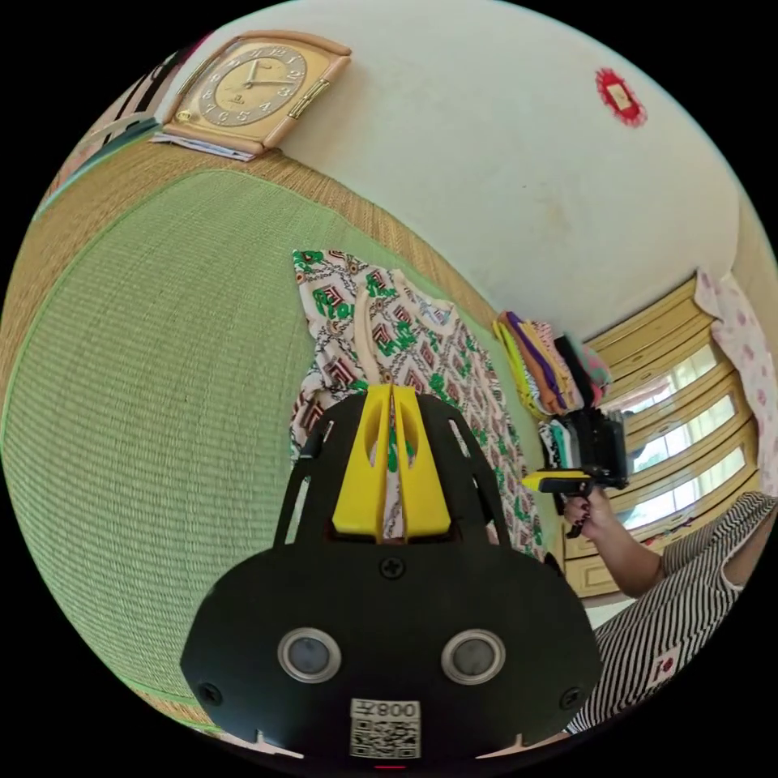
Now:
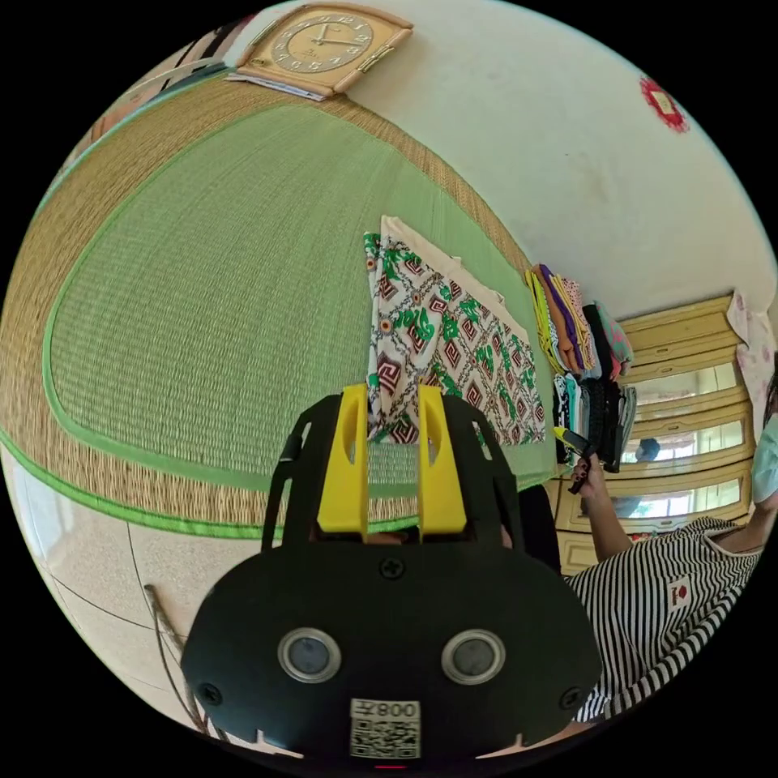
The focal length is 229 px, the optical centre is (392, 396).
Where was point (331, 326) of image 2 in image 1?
[262, 417]
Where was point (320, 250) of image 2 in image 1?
[253, 312]
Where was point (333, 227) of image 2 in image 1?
[274, 283]
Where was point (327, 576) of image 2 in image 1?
on the gripper
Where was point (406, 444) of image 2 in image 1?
hidden
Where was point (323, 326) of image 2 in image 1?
[250, 417]
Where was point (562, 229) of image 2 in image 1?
[523, 277]
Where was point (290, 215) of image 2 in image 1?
[221, 267]
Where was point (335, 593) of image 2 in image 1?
on the gripper
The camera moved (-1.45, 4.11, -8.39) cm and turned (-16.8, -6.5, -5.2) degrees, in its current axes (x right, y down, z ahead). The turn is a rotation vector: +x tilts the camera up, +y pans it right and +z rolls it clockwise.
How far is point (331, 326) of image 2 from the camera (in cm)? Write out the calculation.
In image 1: (262, 417)
Lens distortion: too large to triangulate
Estimated depth ≈ 26.5 cm
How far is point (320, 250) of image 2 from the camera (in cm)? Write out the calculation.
In image 1: (253, 312)
Lens distortion: too large to triangulate
Estimated depth ≈ 26.8 cm
